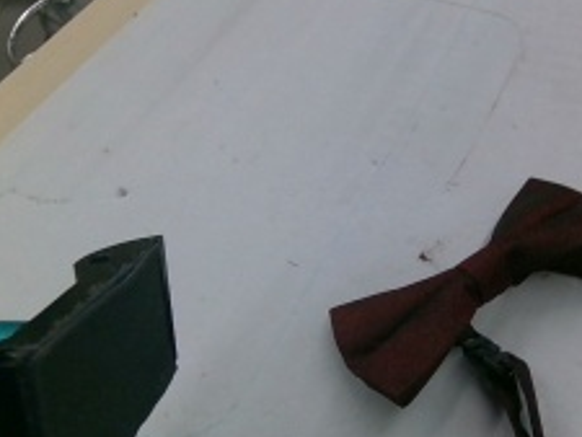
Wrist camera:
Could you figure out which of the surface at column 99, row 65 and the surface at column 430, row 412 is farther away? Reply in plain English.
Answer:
The more distant is the surface at column 99, row 65.
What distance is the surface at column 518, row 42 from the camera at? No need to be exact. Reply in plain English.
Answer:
The camera is 30 cm from the surface at column 518, row 42.
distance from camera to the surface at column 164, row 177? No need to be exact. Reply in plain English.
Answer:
Close to 30 cm.
